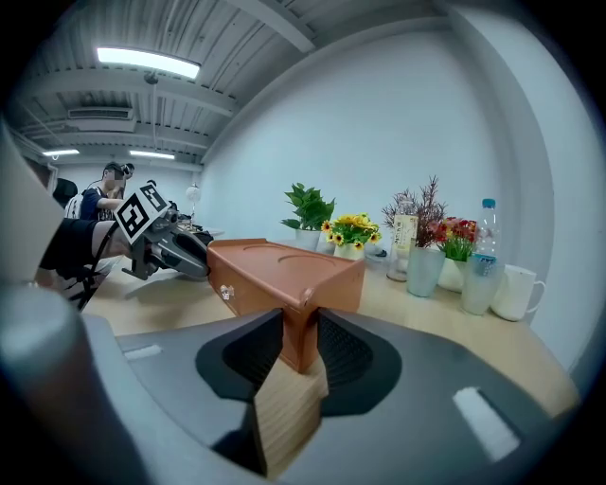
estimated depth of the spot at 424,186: 63 centimeters
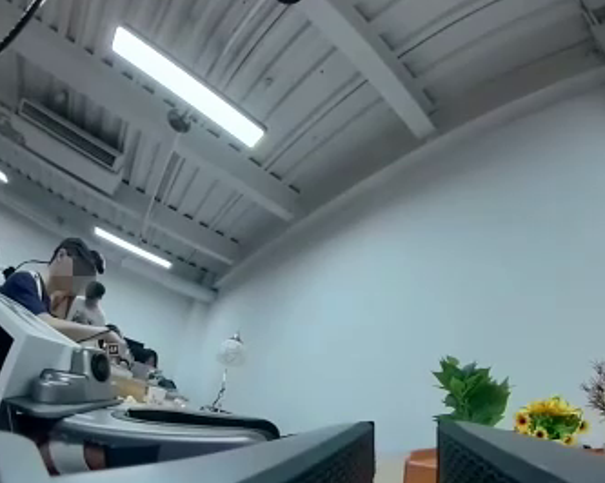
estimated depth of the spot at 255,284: 364 centimeters
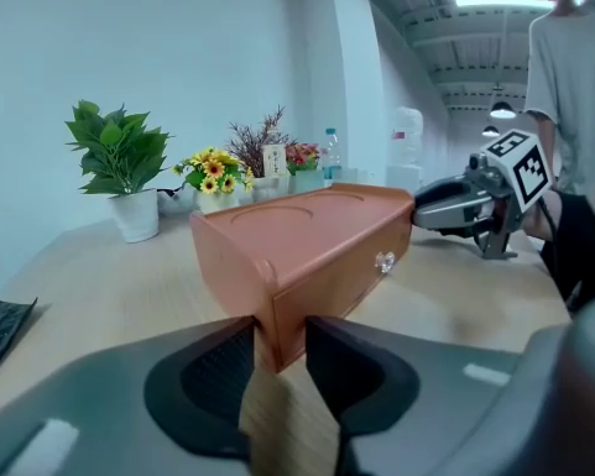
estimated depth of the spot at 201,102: 68 centimeters
